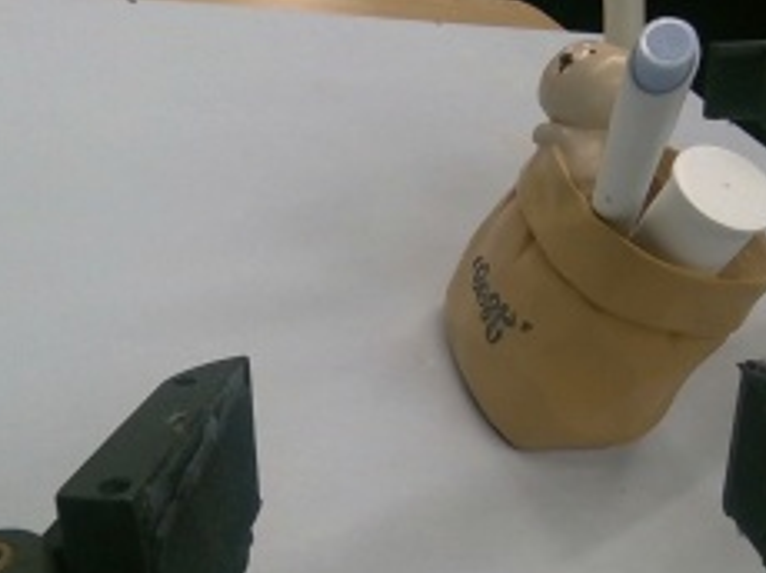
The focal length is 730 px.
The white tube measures 2.2 cm across.
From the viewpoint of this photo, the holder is 19.0 cm away.
